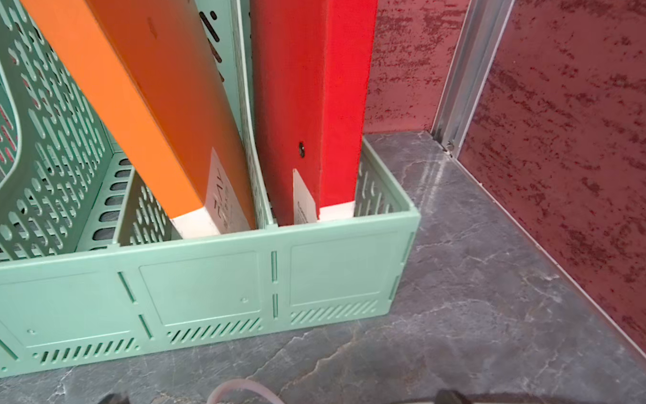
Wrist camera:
1. Nearer to camera: the spot at (440, 374), or the spot at (222, 61)? Reply in plain English.
Should be the spot at (440, 374).
2. The spot at (286, 88) is how far from the camera? Give it in cm. Reply in plain English.
Looks like 18.8 cm.
3. Compute the depth of the spot at (221, 156) in camera coordinates. Give it in cm. Reply in plain English.
22.8 cm, roughly.
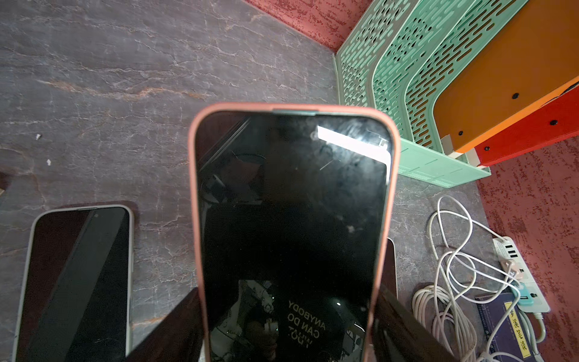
4. Nearer to camera: the spot at (492, 115), or the spot at (378, 288)? Reply in plain English.
Should be the spot at (378, 288).
5. The spot at (444, 288) is how far from the camera? Give it in cm. Reply in plain English.
Looks like 38.2 cm.
6. Compute the depth of the spot at (146, 120) in camera coordinates. Give it in cm. Reply in plain English.
26.5 cm, roughly.
